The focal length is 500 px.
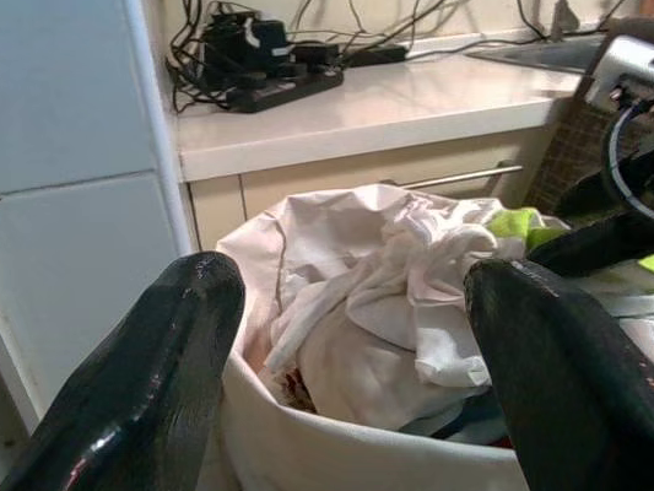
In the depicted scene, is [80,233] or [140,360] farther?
[80,233]

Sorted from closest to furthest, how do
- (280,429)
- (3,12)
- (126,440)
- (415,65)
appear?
(126,440) < (3,12) < (280,429) < (415,65)

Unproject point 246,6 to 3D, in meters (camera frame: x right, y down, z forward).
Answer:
(-0.157, -0.461, 0.943)

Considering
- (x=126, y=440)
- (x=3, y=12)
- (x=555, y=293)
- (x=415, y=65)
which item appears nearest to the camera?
(x=126, y=440)

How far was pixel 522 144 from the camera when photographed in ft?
2.32

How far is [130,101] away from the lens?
303 millimetres

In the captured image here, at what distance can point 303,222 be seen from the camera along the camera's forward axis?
562 millimetres

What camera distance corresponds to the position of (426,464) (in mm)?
285

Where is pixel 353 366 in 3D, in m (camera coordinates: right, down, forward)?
(0.018, 0.081, 0.336)

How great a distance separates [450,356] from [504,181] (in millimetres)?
501

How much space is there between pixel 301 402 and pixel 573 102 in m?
0.56

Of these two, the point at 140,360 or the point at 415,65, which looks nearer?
the point at 140,360

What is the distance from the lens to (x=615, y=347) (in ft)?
0.22

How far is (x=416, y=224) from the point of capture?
1.244ft

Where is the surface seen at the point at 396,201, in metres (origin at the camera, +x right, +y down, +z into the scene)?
(0.076, -0.047, 0.547)

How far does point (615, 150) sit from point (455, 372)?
14.2 cm

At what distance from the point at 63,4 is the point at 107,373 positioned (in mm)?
280

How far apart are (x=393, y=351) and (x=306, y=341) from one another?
99 mm

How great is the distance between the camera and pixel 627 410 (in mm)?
61

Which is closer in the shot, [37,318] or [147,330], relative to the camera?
[147,330]

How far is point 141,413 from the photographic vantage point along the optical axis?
0.192 feet

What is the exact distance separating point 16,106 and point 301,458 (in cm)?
27.6

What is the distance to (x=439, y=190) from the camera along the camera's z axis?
0.71 metres
